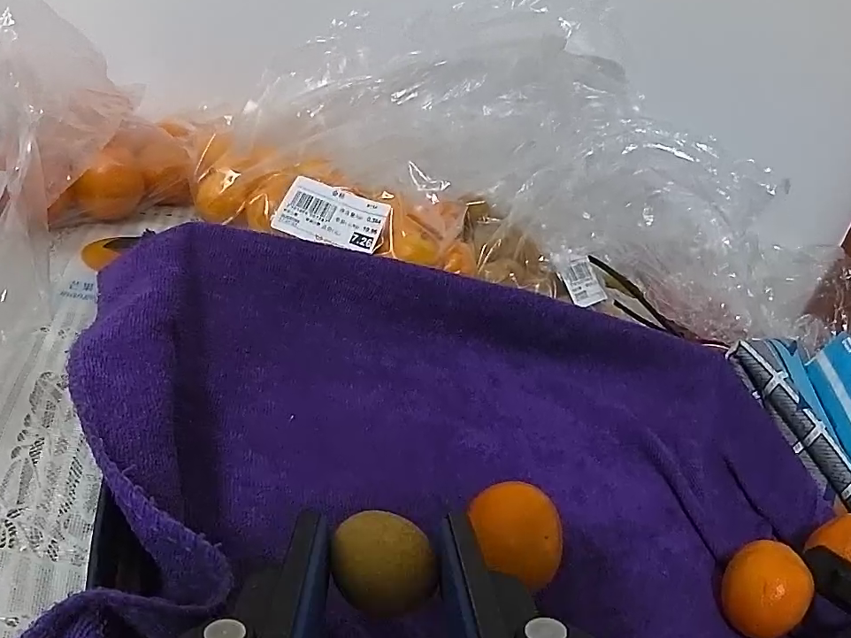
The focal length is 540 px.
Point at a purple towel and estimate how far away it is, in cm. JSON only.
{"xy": [391, 377], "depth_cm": 22.7}
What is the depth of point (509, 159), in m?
0.332
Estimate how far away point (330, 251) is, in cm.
22.4
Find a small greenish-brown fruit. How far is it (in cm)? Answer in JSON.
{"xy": [387, 560], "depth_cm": 11.1}
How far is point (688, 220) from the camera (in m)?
0.391
